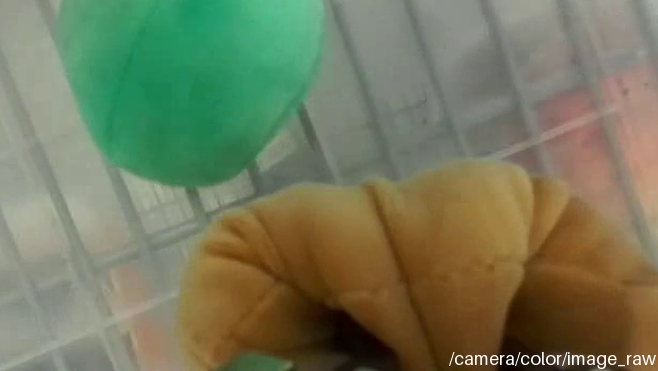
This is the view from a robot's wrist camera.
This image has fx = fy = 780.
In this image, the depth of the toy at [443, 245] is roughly 14.9 cm.
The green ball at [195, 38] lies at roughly 18.7 cm from the camera.
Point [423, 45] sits 24.4 cm from the camera.
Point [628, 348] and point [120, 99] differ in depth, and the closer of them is point [628, 348].
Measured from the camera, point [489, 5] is 24.3 cm away.
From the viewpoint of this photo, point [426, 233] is 15.1 cm away.
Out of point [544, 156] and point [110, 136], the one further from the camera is point [544, 156].
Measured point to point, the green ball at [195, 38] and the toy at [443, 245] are 8.0 cm apart.
